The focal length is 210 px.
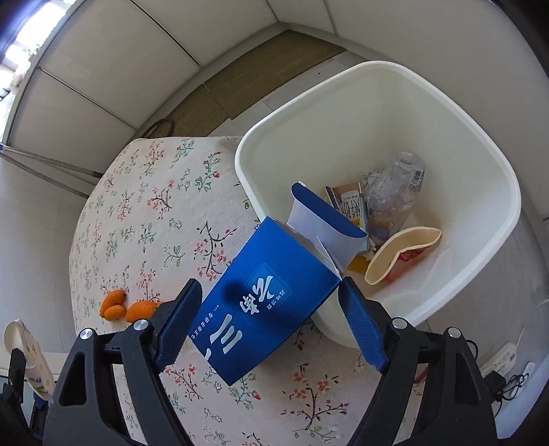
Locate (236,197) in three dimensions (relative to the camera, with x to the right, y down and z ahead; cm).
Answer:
(-3.2, -2.8, 19.5)

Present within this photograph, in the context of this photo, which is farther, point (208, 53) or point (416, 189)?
point (208, 53)

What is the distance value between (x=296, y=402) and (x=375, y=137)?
0.325 metres

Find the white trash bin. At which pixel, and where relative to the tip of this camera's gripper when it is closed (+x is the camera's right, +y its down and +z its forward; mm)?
(377, 65), offset (118, -215, 30)

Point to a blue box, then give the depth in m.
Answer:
[264, 298], 0.109 m

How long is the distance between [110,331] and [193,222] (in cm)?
26.5

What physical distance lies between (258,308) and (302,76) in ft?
2.257

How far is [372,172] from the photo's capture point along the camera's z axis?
1.035 ft

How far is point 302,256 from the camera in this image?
0.104 m

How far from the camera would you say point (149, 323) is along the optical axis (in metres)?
0.068

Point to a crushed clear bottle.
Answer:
(395, 192)

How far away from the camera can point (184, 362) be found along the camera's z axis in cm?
17.4

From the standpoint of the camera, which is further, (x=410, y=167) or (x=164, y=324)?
(x=410, y=167)

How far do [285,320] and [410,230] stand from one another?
0.257 metres

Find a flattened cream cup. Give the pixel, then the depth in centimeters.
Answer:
(401,254), 29.0 centimeters

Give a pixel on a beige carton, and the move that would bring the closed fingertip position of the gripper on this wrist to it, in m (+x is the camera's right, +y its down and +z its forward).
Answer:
(350, 206), offset (0.135, -0.072, 0.210)

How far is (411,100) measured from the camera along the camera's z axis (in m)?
0.166

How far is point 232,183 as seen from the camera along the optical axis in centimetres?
20.3

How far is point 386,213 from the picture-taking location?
304 millimetres

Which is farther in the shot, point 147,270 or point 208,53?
point 208,53

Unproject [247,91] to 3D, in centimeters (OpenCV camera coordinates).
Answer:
(-7.9, -47.1, 62.3)

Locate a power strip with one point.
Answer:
(501, 357)

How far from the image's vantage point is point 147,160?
0.987 ft
